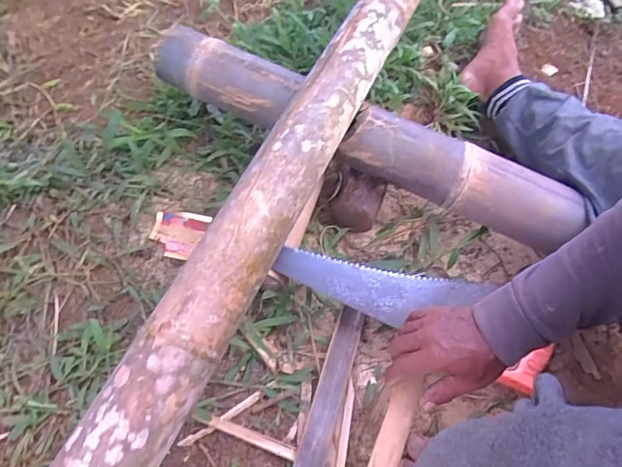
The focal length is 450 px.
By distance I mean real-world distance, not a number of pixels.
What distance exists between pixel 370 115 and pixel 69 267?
489 mm

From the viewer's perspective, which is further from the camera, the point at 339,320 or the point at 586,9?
the point at 586,9

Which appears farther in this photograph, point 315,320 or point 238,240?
point 315,320

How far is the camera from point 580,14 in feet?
3.378

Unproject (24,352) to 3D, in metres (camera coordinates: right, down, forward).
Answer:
(-0.380, 0.158, 0.596)

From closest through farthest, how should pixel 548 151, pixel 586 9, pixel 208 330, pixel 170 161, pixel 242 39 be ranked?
pixel 208 330
pixel 548 151
pixel 170 161
pixel 242 39
pixel 586 9

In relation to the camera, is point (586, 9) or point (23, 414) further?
point (586, 9)

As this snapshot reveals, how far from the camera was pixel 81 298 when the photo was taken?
0.633 m

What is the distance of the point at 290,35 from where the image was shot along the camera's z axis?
0.909 meters

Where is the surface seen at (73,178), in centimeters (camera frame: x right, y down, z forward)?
(-38.2, -8.9, 72.3)

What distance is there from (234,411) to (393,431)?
0.685 ft

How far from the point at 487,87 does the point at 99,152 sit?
2.300 feet

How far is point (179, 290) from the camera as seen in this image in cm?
45.3

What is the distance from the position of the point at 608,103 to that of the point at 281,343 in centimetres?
80.2

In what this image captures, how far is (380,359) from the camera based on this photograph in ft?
2.022

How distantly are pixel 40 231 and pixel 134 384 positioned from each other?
39.5 cm

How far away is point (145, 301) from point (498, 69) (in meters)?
0.746

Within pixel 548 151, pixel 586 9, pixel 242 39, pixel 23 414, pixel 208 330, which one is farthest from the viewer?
pixel 586 9

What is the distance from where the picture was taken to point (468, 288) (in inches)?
24.97

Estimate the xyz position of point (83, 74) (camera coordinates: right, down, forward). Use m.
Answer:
(-0.448, -0.313, 0.886)

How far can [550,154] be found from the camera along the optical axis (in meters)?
0.674

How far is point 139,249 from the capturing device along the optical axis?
680 millimetres

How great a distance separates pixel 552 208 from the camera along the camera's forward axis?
61.7 centimetres
